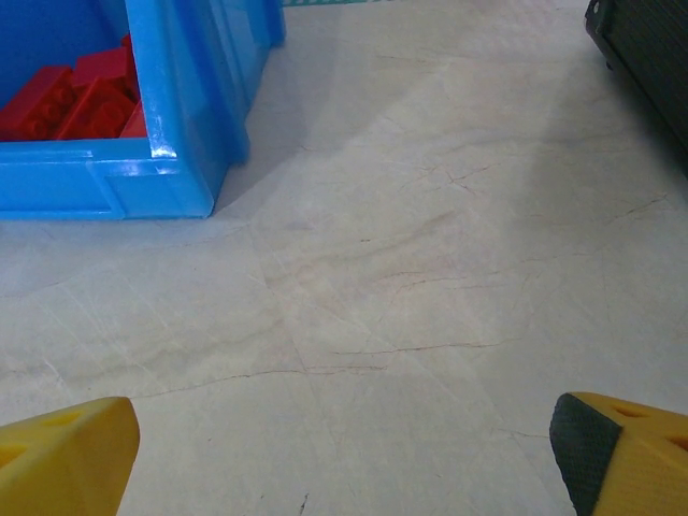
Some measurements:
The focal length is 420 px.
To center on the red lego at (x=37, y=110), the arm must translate left.
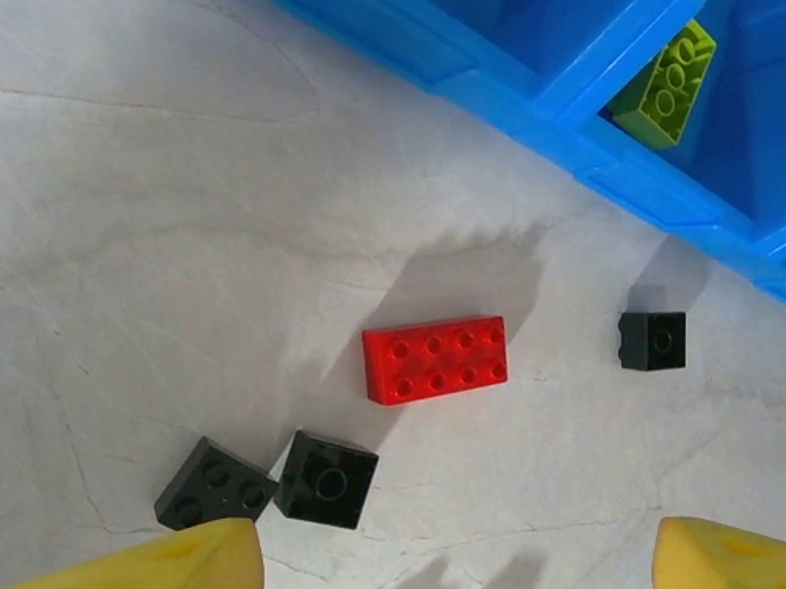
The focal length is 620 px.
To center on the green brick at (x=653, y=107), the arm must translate right.
